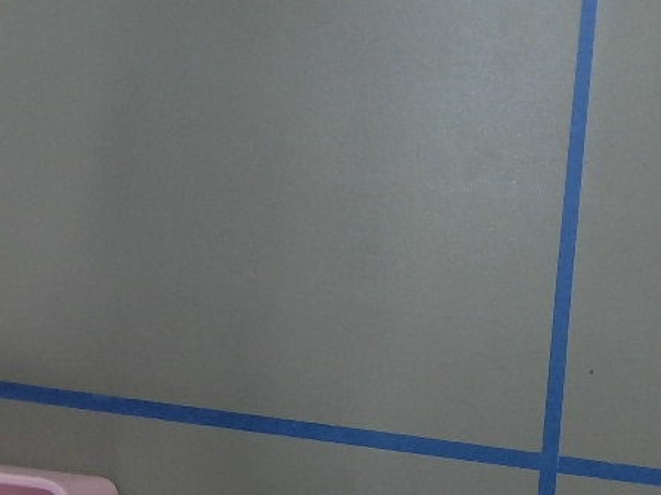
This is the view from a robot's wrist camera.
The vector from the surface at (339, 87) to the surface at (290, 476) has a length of 0.248 metres.
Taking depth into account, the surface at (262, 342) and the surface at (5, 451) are 0.164 metres apart.
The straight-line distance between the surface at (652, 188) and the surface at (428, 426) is 0.211 metres.
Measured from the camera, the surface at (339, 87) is 0.454 metres away.
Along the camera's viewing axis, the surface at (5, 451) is 0.401 metres out.
